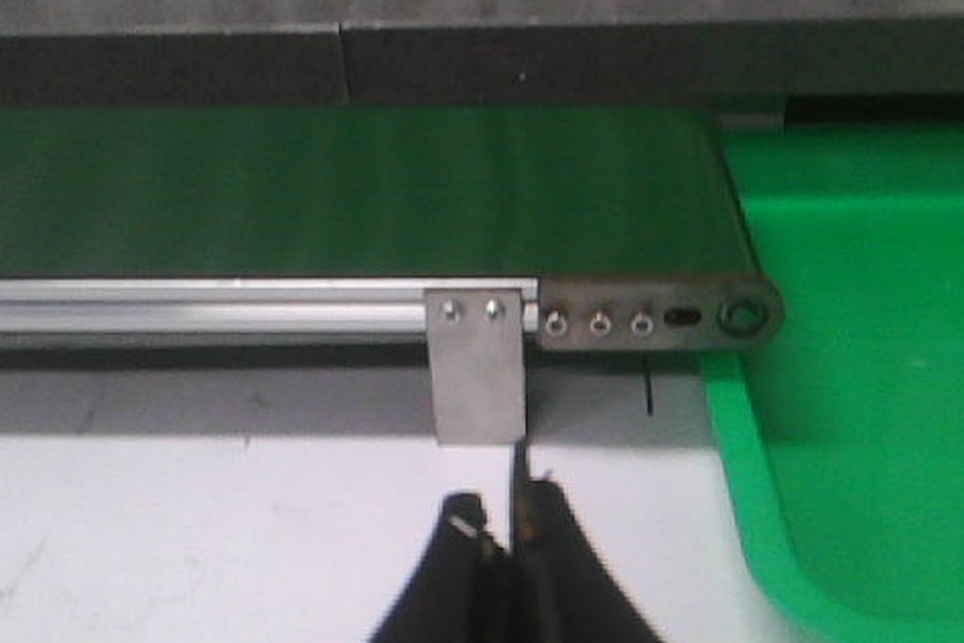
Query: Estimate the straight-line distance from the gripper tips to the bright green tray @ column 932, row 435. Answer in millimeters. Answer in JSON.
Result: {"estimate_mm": 297}
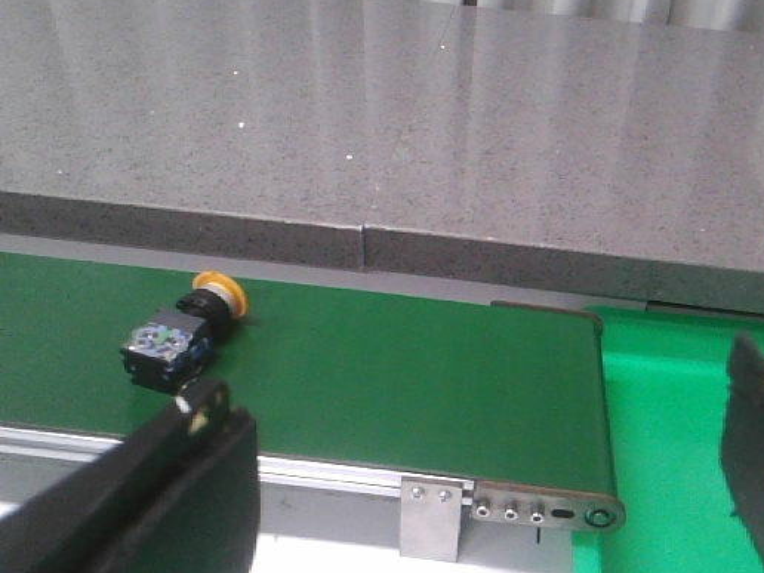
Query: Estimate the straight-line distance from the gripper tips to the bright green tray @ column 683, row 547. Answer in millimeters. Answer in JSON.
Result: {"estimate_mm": 389}
